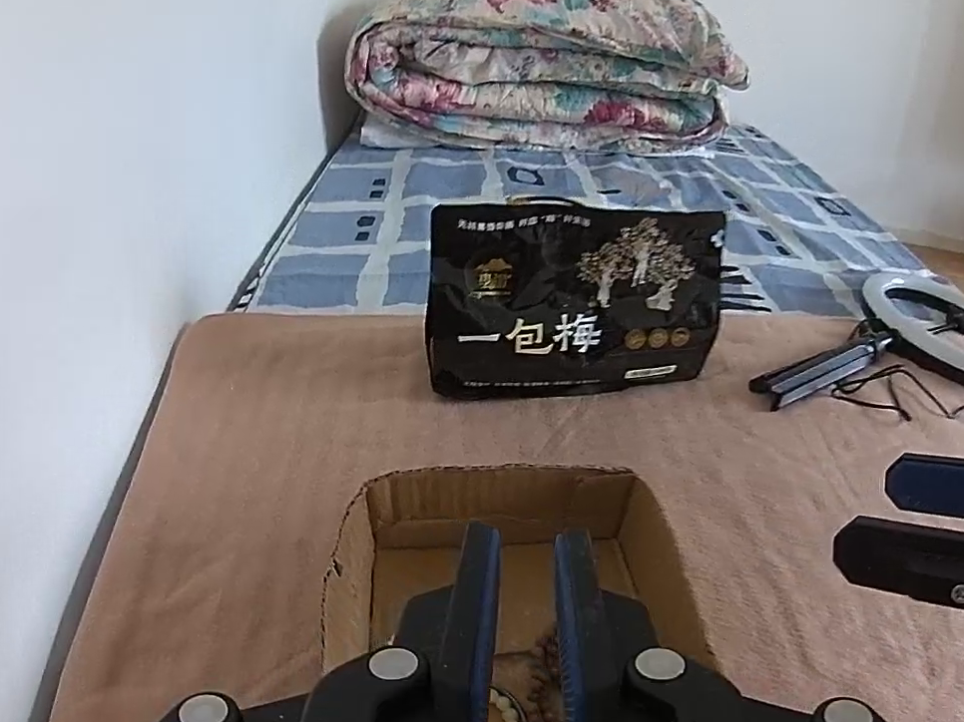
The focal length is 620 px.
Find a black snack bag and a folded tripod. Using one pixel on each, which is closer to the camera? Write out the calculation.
Black snack bag: pixel (577, 304), depth ≈ 45.8 cm
Folded tripod: pixel (824, 373), depth ≈ 51.8 cm
Compare the depths: 45.8 < 51.8
Closer to the camera: black snack bag
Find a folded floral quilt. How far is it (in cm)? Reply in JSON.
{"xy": [542, 65], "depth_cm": 97.0}
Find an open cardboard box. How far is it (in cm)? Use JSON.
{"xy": [647, 524], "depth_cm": 33.2}
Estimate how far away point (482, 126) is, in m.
1.02
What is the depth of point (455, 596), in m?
0.09
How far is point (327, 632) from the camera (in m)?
0.25
